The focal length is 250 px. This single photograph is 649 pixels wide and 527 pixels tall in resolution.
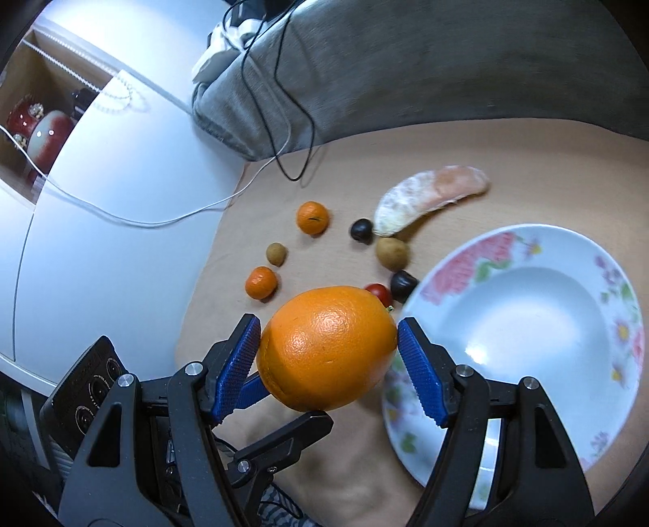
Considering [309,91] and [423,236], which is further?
[309,91]

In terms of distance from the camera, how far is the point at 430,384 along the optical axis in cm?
7.2

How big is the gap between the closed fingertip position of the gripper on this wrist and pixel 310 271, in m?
0.144

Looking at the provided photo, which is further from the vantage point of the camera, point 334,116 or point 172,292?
point 172,292

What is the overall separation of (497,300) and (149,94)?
592 mm

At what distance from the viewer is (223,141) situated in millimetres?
429

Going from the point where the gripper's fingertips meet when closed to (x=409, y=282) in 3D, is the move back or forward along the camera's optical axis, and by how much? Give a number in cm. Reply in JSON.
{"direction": "forward", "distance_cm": 5.2}

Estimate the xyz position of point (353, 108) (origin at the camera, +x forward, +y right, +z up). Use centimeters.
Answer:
(27.2, 3.4, 18.4)

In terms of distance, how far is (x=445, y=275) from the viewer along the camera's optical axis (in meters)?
0.154

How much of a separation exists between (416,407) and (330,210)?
0.736 ft

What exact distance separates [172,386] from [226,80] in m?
0.376

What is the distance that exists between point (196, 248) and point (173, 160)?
7.14 inches

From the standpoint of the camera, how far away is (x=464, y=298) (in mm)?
149

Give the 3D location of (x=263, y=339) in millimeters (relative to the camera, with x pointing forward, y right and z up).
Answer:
(110, -29, -39)

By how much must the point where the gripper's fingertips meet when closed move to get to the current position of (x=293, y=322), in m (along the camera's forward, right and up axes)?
(-0.023, -0.015, 0.008)

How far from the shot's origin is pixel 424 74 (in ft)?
0.604

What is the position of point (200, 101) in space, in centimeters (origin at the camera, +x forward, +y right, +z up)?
(33.5, -21.8, 27.1)

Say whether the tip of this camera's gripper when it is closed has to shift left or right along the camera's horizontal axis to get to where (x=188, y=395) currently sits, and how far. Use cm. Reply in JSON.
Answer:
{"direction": "left", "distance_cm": 4.2}

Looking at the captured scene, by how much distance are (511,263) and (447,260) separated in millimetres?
46

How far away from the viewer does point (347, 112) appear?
28.2cm

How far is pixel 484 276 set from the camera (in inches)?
5.61

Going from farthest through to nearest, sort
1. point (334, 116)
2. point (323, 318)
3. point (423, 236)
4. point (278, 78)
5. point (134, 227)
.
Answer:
point (134, 227) → point (334, 116) → point (278, 78) → point (423, 236) → point (323, 318)

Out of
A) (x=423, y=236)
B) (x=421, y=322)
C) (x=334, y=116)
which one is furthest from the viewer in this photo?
(x=334, y=116)

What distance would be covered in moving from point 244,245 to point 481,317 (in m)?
0.339

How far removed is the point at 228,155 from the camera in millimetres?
467

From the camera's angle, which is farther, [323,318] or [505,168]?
[505,168]

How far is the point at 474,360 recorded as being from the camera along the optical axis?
0.444 ft
